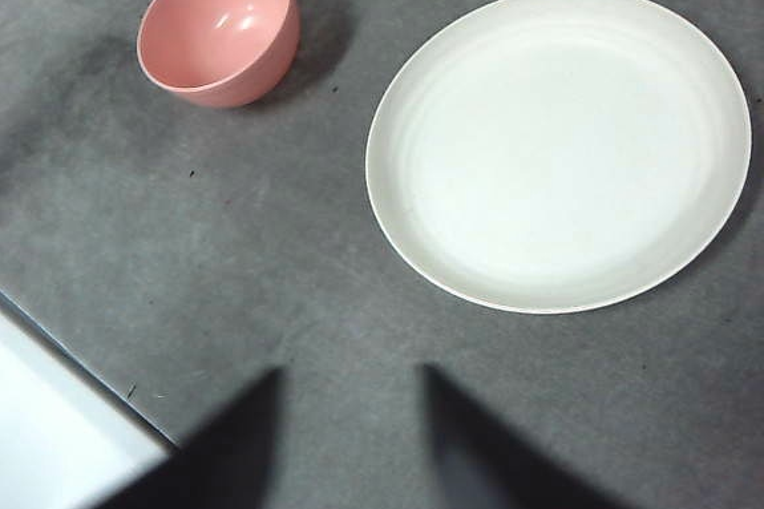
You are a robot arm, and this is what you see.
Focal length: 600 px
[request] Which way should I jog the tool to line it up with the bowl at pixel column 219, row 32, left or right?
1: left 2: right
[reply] 1: left
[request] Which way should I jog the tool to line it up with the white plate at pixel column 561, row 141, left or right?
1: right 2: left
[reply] 1: right
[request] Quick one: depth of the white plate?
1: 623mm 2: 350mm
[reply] 2: 350mm
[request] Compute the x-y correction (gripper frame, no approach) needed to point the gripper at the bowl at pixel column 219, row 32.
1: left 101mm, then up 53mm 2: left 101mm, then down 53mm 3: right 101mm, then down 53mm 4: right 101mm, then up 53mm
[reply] 1: left 101mm, then up 53mm
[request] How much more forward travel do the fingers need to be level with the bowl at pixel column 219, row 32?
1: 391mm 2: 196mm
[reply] 1: 391mm
